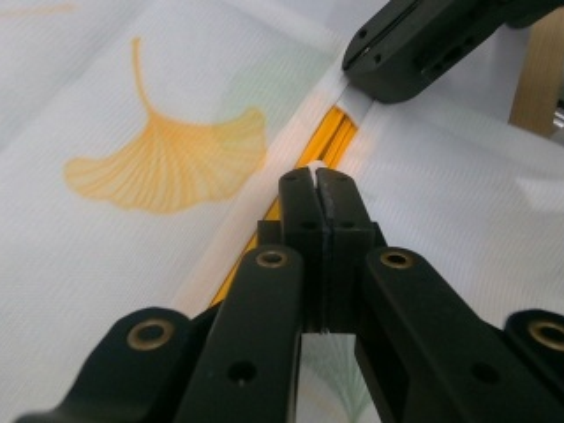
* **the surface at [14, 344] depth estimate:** 8.7 cm
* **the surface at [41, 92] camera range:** 11.1 cm
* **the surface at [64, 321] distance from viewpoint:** 9.1 cm
